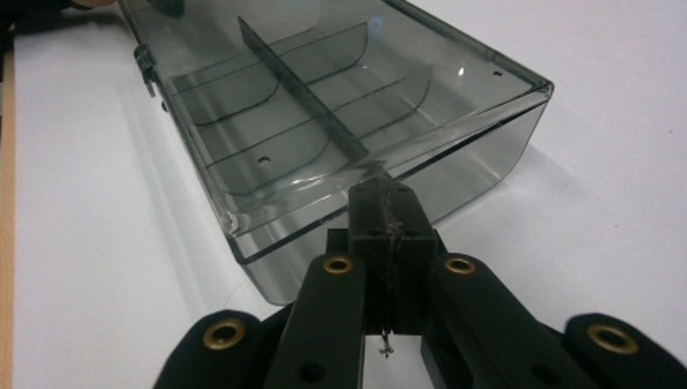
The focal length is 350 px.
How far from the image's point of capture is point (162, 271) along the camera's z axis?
5.75 inches

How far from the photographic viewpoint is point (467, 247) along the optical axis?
5.63 inches

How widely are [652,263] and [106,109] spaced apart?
0.29 metres

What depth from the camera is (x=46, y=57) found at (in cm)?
26.5

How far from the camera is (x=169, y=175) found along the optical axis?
180 millimetres

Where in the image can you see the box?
(324, 104)

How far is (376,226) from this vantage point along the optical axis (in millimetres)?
80

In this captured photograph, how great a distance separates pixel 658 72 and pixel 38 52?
42.7cm

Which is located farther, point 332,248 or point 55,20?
point 55,20

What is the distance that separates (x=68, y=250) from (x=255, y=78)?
12.8 centimetres

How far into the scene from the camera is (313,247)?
93 mm

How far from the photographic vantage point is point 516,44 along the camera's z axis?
0.23 m

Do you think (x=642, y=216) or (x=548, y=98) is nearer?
(x=548, y=98)

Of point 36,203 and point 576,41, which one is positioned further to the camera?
point 576,41

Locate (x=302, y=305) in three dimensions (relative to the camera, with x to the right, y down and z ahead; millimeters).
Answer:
(-7, 19, 61)

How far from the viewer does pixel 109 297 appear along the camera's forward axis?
0.14 m

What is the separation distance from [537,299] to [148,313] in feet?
0.48

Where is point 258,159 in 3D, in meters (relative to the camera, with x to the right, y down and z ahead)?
(-0.042, -0.017, 0.176)
